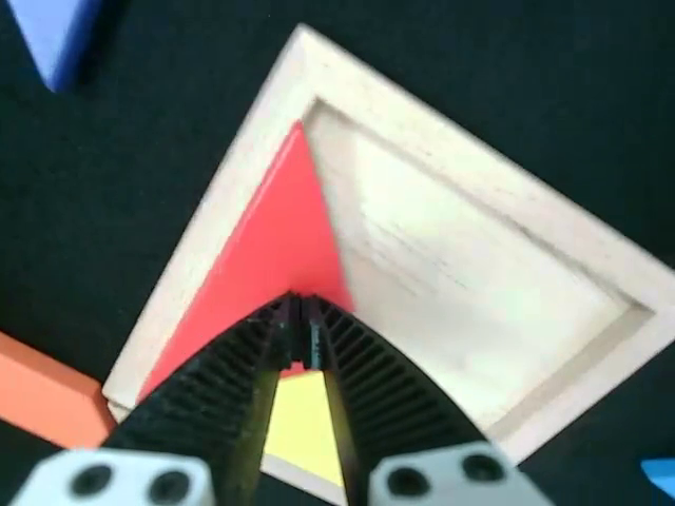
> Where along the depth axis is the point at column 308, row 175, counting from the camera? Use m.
Its depth is about 0.117 metres.
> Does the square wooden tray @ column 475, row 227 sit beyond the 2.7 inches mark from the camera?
Yes.
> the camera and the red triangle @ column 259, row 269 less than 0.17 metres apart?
Yes.
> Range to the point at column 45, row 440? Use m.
About 0.163 metres.
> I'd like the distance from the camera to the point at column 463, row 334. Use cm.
Depth: 14.0 centimetres.
